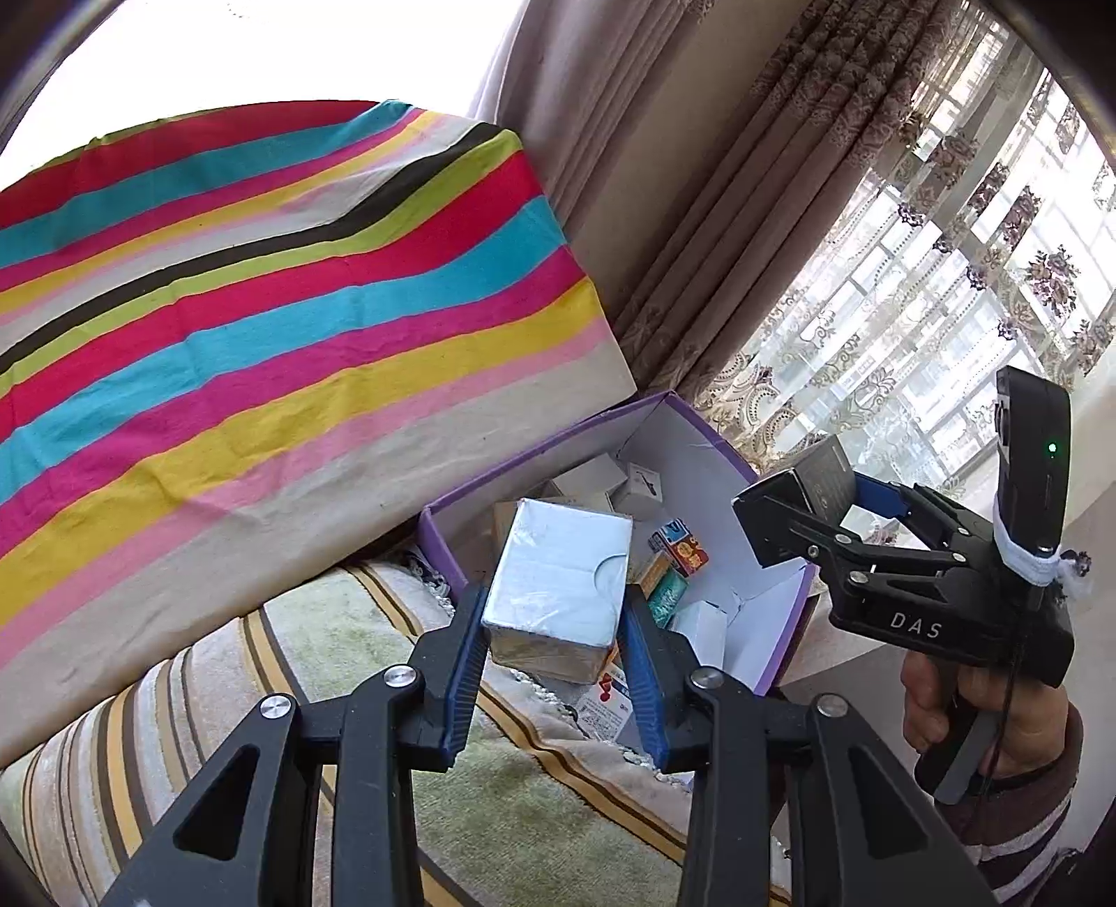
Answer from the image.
Q: What depth would a depth sensor at the camera report for the purple-rimmed white box located at 656,432? Write numbers in words.
A: Four hundred forty-one millimetres.
Q: open gripper how much for the small white box located at 556,596? Write numbers in words.
A: Thirty-two millimetres.
Q: wondering how long the small white box located at 556,596 is
Write numbers in words.
A: Forty-six millimetres.
Q: Using depth, how far is the purple-rimmed white box located at 656,432 from the small white box located at 556,596? Write numbers in words.
A: Three hundred sixty-six millimetres.
